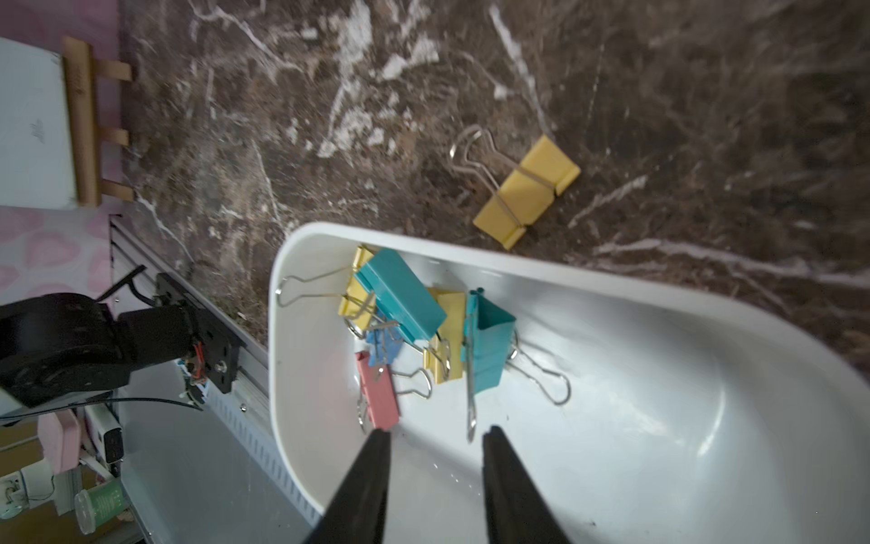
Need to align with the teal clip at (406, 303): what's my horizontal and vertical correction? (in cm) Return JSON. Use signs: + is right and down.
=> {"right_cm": -1.4, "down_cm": -0.4}
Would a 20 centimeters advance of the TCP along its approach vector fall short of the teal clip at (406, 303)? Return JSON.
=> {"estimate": false}
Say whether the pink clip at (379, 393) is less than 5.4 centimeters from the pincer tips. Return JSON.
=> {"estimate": false}
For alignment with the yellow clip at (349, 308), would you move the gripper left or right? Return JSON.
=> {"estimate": "left"}
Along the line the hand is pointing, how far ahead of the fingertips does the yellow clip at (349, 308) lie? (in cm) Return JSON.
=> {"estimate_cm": 11.8}
